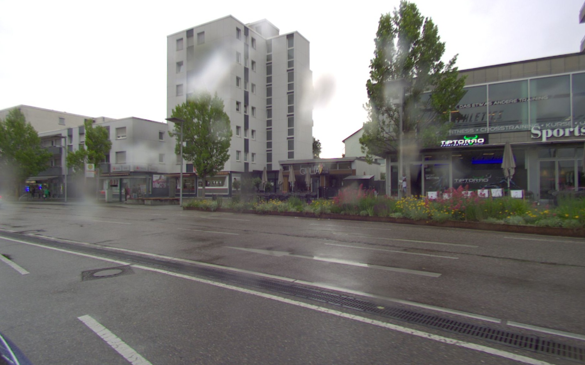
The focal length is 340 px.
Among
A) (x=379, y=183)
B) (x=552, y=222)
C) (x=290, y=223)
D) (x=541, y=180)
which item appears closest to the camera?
(x=552, y=222)

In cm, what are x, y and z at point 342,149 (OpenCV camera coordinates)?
(1002, -659, 6914)

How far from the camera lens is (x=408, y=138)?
19045mm

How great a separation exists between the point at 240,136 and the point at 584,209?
33.4 metres

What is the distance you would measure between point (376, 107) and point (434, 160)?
524 centimetres

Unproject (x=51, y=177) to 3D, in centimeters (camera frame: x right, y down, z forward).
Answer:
(-3285, -74, 4533)

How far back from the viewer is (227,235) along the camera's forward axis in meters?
9.88

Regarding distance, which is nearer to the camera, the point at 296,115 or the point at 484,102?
the point at 484,102

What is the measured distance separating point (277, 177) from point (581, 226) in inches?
1267

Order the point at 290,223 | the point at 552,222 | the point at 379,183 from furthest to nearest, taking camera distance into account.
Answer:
the point at 379,183 → the point at 290,223 → the point at 552,222

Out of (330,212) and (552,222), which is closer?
(552,222)

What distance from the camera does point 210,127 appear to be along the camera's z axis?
24721 mm

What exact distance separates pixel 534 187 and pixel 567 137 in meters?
3.01

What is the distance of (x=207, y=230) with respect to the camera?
35.3 feet

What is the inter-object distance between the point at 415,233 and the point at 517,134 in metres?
13.3

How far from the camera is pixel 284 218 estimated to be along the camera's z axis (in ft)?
48.9

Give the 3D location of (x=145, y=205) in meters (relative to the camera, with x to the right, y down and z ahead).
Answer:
(-11.68, 1.74, 26.65)

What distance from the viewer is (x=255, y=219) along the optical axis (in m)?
14.2

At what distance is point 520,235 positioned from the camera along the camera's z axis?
355 inches

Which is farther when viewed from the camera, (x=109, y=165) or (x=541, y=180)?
(x=109, y=165)

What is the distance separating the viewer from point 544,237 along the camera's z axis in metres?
8.73

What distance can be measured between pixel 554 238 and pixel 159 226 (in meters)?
11.9

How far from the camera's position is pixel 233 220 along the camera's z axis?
1399 centimetres
